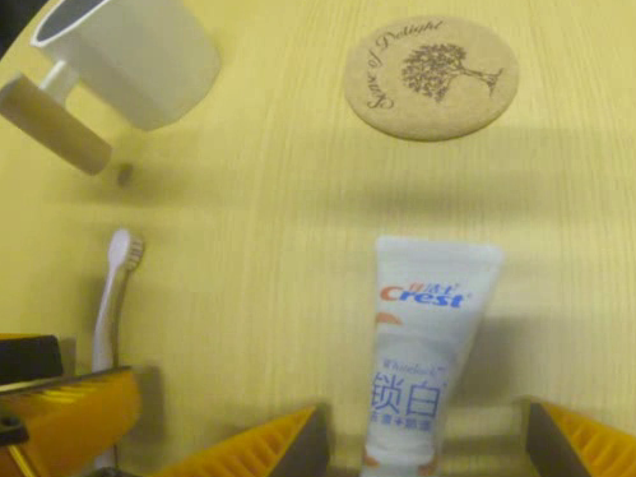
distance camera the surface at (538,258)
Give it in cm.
14.7cm

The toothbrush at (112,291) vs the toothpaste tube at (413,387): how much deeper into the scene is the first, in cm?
6.8cm

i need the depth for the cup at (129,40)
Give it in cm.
16.0cm

